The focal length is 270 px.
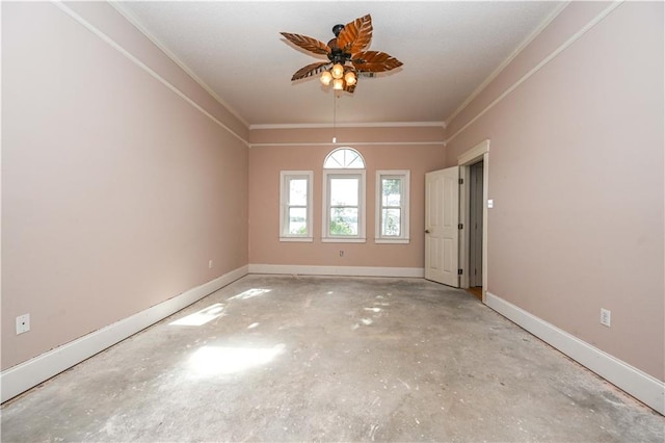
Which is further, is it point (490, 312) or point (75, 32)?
point (490, 312)

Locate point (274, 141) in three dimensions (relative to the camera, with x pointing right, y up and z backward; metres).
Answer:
(-1.18, 1.63, -5.54)

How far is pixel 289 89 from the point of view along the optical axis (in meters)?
4.02

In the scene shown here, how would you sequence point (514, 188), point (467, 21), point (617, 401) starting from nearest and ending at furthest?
point (617, 401), point (467, 21), point (514, 188)

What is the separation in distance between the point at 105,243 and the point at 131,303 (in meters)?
0.65

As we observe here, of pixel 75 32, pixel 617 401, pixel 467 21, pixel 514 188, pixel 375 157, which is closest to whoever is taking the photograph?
pixel 617 401

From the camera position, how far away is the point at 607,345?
1967 millimetres

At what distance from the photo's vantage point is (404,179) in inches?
213

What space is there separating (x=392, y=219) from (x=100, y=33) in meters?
4.76

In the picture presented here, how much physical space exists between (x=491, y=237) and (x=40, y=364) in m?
4.48

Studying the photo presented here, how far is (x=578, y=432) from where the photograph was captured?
4.76ft

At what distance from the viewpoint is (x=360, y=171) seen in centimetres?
543

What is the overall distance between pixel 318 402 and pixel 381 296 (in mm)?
2446

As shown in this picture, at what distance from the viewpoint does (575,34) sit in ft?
7.39

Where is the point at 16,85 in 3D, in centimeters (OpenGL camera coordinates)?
(-200, 86, -171)

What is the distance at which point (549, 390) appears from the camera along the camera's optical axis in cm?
181

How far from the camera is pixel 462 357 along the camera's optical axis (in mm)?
2246

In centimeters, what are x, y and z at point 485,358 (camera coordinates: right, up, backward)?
(127, -113, -223)

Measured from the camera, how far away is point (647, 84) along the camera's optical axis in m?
1.72

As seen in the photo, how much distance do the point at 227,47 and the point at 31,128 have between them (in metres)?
1.99

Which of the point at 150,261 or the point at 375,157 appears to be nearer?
the point at 150,261

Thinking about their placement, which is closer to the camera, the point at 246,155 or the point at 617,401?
the point at 617,401

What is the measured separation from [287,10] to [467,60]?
2.18 metres
